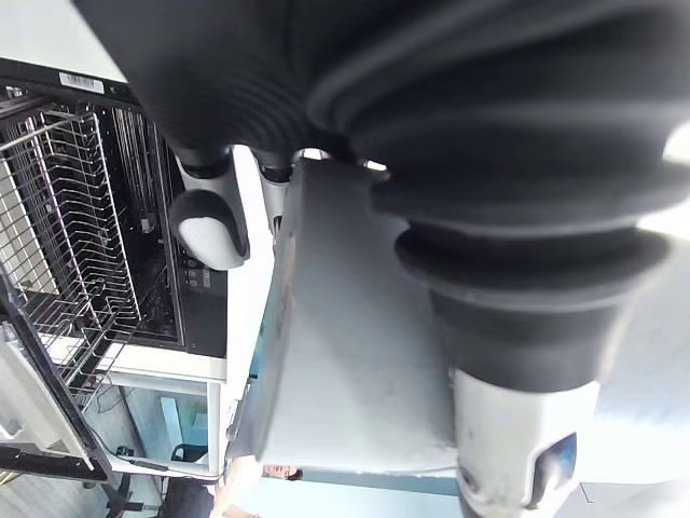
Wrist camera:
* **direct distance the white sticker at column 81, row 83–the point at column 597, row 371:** 0.657 m
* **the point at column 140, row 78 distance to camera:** 0.067 m
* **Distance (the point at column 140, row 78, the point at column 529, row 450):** 0.110 m
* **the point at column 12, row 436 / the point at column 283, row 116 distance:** 0.636 m
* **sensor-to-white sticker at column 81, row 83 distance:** 0.464 m
